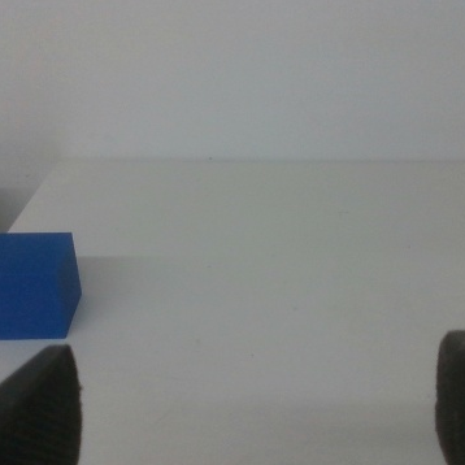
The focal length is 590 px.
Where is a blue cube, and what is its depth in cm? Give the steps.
Pixel: (26, 274)
Edge pixels: (24, 234), (27, 338)
Size in pixels = sqrt((27 - 24)**2 + (338 - 234)**2) = 104 px
Real size ~ 6.9 cm
Distance = focal length * real size / size in pixels = 590 * 6.9 / 104 = 39.1 cm
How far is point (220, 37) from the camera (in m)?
0.58
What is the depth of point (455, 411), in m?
0.11
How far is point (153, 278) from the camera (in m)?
0.45
